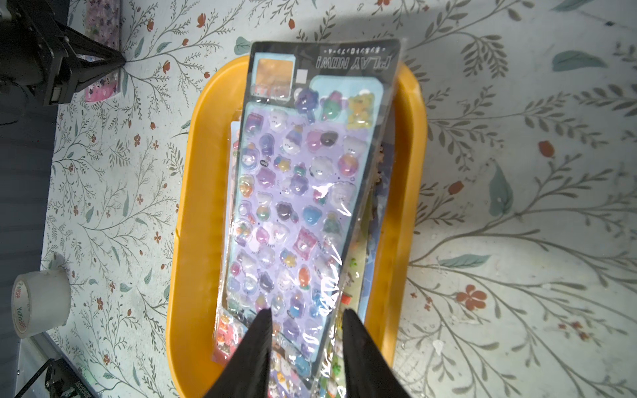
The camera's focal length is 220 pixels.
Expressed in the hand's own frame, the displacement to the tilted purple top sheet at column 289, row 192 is 13 mm left, 26 mm up and 65 mm forward.
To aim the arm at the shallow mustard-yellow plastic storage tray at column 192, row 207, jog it 93 mm left and 1 mm up.
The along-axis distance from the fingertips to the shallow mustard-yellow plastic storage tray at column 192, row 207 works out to 92 mm.
